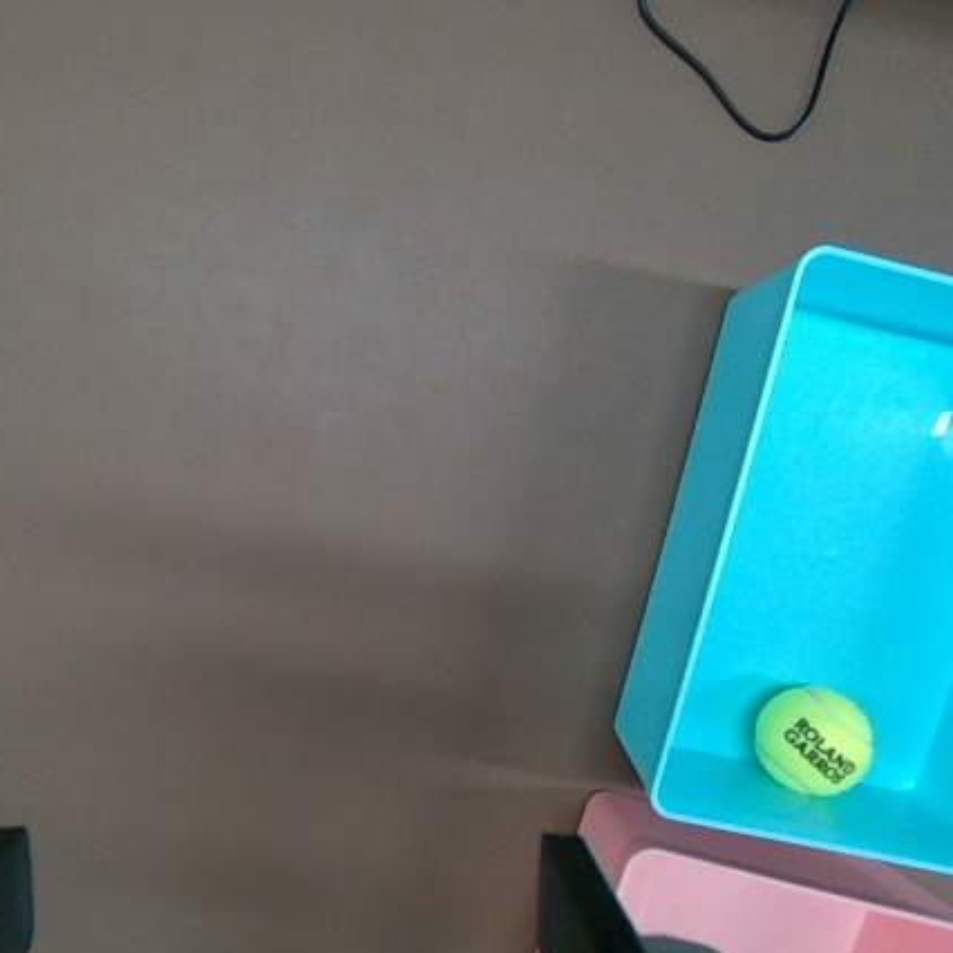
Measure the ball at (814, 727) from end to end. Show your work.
Actual size ≈ 6.8 cm
Endpoints: (814, 687), (814, 795)
Apparent size = 795 − 687 = 108 px
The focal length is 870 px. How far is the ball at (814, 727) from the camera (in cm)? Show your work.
Depth = focal length × actual size / apparent size = 870 × 6.8 / 108 = 54.8 cm
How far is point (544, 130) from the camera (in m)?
0.532
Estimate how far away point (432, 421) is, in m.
0.556
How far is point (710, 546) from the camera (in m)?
0.488
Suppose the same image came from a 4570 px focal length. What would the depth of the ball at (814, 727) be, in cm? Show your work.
Depth = focal length × actual size / apparent size = 4570 × 6.8 / 108 = 287.7 cm
